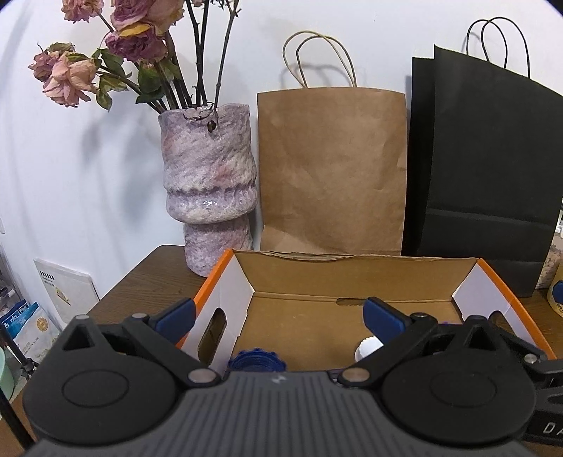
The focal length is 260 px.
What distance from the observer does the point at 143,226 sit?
1.671ft

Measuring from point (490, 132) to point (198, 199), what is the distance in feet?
1.224

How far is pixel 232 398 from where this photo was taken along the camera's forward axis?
5.1 cm

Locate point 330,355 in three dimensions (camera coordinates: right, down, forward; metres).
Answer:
(0.051, 0.124, 0.247)

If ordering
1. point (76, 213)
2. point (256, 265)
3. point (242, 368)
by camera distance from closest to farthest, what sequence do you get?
1. point (242, 368)
2. point (256, 265)
3. point (76, 213)

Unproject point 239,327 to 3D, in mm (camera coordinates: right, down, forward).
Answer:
(-45, 102, 275)

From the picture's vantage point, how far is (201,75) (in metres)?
0.246

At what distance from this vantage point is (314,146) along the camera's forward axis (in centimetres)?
32.6

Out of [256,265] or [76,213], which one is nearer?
[256,265]

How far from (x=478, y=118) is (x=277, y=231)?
1.050 feet

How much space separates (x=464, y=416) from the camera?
0.036 meters

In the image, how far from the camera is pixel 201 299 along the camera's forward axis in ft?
0.738

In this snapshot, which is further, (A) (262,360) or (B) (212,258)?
(B) (212,258)

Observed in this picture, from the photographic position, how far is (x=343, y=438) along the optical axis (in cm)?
3.8

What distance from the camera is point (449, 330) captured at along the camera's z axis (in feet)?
0.264

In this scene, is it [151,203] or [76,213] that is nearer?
[151,203]

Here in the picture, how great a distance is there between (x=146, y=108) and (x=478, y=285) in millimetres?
597

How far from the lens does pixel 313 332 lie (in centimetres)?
27.8

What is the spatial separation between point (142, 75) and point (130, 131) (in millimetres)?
198

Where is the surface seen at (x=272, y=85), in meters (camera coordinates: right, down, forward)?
(-0.012, -0.227, 0.352)

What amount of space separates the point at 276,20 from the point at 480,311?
49.2cm

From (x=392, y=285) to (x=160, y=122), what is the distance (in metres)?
0.360

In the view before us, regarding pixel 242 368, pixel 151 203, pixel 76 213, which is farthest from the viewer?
pixel 76 213
